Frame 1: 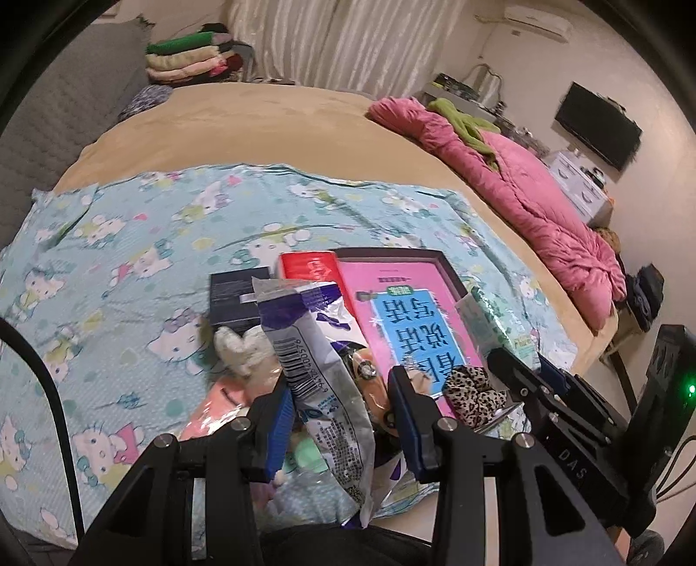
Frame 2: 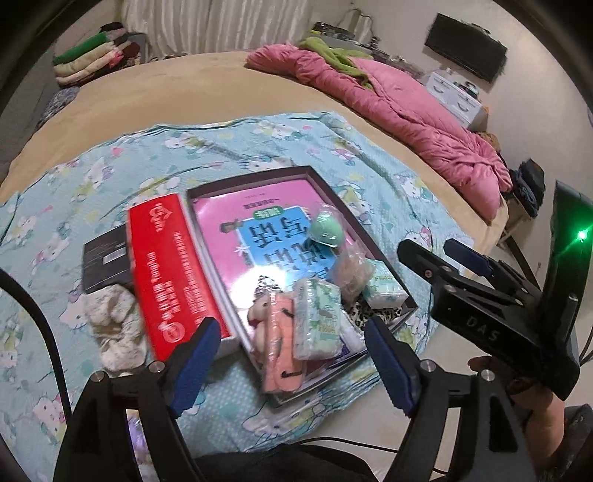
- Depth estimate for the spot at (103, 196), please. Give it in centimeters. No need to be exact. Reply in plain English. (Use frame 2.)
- Estimated at 30 cm.
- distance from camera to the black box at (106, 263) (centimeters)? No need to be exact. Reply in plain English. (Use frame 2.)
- Close to 19 cm.
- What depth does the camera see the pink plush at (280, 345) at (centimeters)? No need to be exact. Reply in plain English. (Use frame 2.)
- Roughly 20 cm.
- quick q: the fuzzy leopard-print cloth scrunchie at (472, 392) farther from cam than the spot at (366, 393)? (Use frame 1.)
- Yes.
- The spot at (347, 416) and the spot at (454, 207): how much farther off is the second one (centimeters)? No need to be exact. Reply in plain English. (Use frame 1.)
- Roughly 55 cm.
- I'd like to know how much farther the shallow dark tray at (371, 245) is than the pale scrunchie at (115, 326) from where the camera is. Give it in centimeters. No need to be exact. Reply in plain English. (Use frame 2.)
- By about 14 cm.
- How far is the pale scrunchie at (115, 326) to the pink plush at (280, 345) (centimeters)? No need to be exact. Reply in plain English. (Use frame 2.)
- Roughly 19 cm.
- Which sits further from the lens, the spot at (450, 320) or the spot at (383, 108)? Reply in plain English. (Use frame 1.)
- Farther: the spot at (383, 108)
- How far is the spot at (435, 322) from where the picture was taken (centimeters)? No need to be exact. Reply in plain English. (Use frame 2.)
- I'd estimate 33 cm.
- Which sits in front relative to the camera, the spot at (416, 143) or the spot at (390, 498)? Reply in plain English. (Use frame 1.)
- Should be the spot at (390, 498).
